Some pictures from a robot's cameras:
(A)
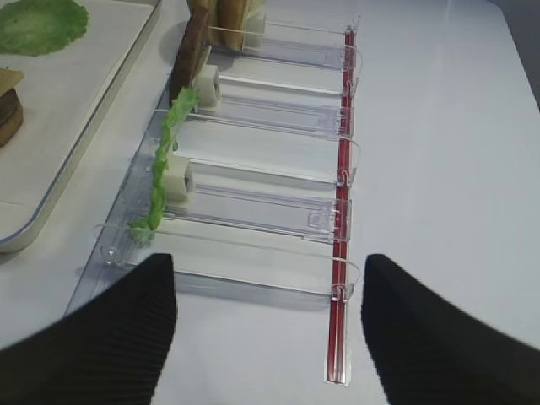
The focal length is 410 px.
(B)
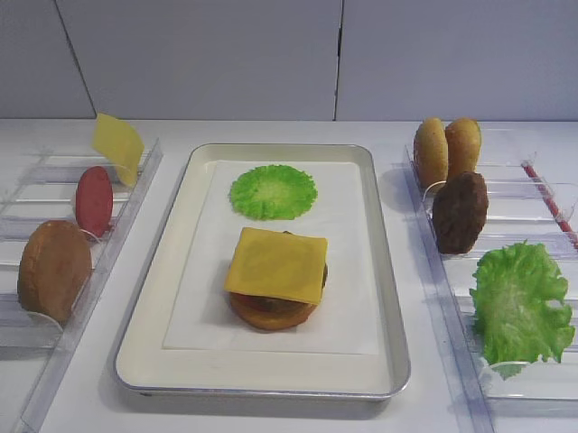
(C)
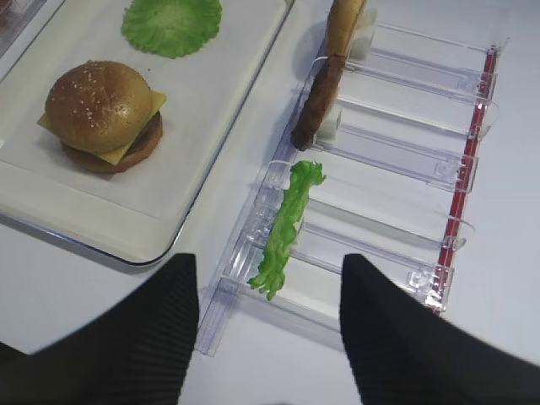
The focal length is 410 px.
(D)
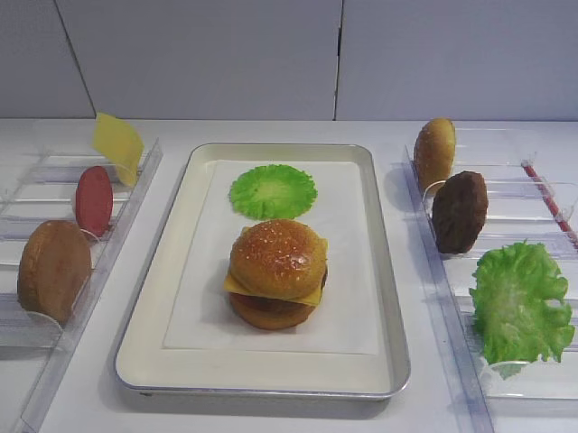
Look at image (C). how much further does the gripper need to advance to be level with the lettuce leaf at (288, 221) roughly 14.8 cm
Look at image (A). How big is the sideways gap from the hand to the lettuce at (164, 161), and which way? left 6.1 cm
